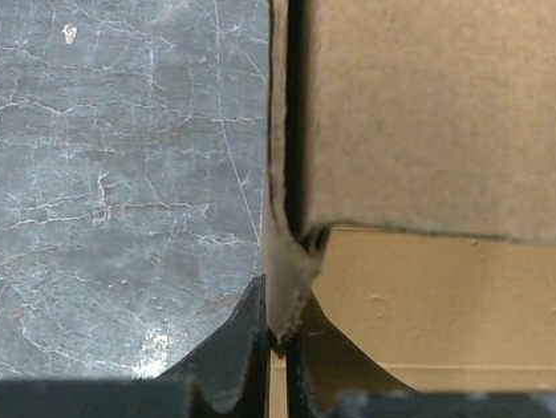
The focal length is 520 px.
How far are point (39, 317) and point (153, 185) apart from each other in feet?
0.240

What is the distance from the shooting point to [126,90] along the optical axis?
0.246 m

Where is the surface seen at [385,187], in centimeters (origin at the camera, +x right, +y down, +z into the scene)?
(1.6, -0.3, 7.5)

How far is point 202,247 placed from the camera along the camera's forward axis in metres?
0.228

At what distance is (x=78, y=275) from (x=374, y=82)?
0.595ft

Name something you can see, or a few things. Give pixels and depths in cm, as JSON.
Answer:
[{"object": "thin cardboard wall", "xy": [491, 64], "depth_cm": 7.7}]

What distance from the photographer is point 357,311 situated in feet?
0.726

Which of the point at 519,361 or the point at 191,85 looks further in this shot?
the point at 191,85

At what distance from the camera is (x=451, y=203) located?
75 millimetres

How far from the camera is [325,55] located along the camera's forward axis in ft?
0.254

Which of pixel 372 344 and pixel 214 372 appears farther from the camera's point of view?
pixel 372 344

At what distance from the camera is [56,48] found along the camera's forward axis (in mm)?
249

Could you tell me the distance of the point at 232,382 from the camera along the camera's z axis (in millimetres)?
77

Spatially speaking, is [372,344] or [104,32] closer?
[372,344]

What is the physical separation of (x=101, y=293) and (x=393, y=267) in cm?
12.6

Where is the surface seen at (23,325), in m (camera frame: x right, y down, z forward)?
(-0.105, 0.048, 0.214)

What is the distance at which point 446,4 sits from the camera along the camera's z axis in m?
0.077

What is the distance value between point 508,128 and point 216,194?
17.0 cm
